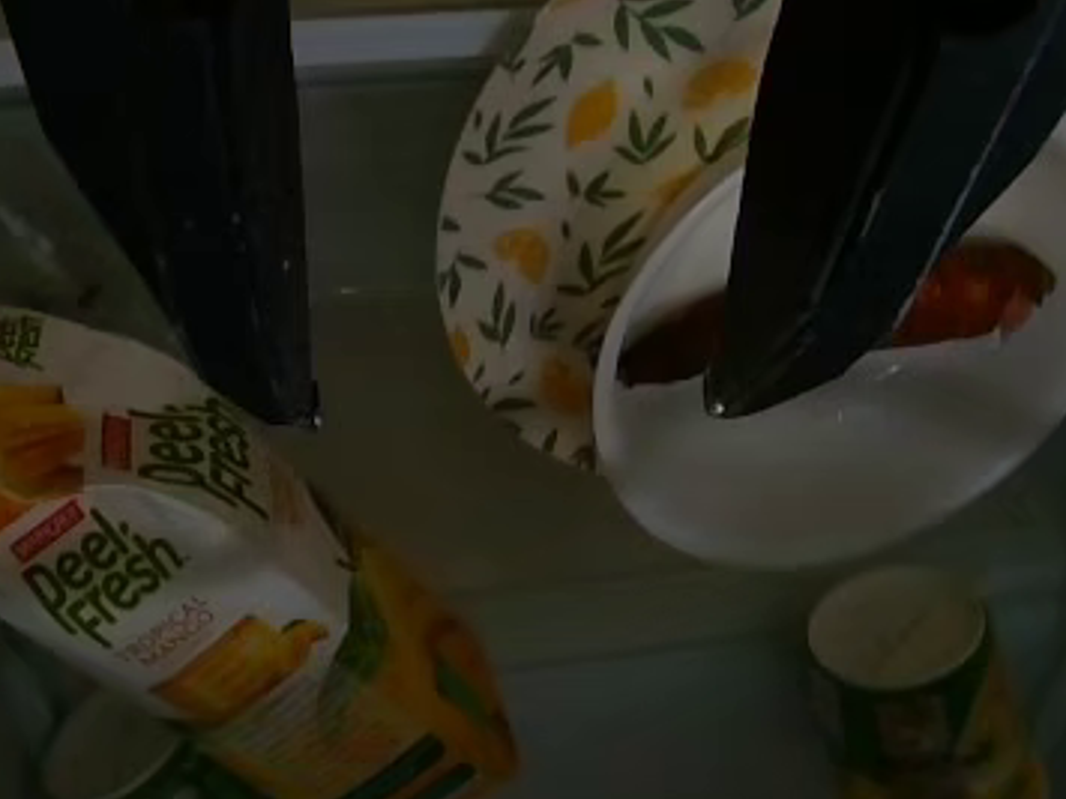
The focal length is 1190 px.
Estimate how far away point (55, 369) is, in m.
0.224
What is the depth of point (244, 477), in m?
0.236
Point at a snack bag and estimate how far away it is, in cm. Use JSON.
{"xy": [109, 507], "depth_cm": 21.7}
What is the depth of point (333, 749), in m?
0.257
